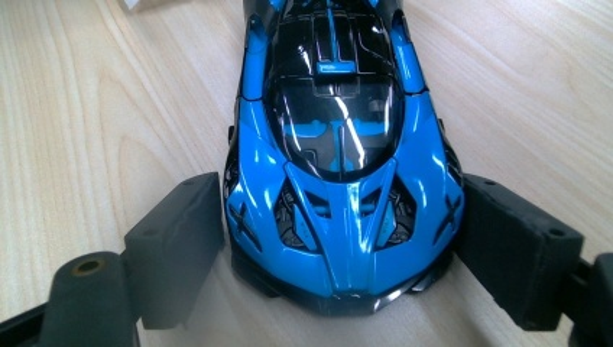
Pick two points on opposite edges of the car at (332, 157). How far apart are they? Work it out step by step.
True size ≈ 6.0 cm
Endpoints: (227, 157), (456, 157)
Size in pixels = 456 - 227 = 229 px
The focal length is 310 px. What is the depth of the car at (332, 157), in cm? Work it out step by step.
Distance from the camera = focal length · true size / size in pixels = 310 · 6.0 / 229 = 8.1 cm
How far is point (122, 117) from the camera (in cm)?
13.2
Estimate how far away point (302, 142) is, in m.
0.079
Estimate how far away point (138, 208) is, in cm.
11.1
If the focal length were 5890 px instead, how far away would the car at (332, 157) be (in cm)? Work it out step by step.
Distance from the camera = focal length · true size / size in pixels = 5890 · 6.0 / 229 = 154.3 cm
